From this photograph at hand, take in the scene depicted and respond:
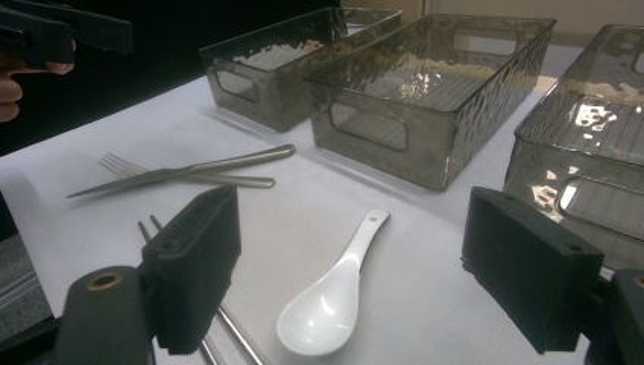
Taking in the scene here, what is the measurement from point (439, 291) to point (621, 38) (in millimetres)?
334

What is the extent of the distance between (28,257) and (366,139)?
0.337 metres

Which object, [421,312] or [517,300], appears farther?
[421,312]

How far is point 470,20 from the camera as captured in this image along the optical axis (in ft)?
1.389

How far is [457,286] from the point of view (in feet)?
0.698

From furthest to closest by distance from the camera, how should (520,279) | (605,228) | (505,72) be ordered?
(505,72) > (605,228) > (520,279)

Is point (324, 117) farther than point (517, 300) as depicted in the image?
Yes

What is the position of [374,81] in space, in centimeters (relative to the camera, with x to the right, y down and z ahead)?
(6.5, -12.5, 40.8)

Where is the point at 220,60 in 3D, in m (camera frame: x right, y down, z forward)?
(-0.121, -0.148, 0.397)

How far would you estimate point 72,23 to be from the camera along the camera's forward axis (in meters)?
0.259

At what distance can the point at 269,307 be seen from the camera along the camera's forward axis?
21.7 cm

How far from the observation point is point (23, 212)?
1.087 feet

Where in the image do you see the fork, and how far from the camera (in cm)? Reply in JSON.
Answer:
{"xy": [122, 165], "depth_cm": 37.8}

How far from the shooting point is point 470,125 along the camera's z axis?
0.267 m

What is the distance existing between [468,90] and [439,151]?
0.212 m

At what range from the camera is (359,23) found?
543mm

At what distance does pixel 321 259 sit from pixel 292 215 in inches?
2.15

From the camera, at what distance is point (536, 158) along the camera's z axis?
0.653 ft
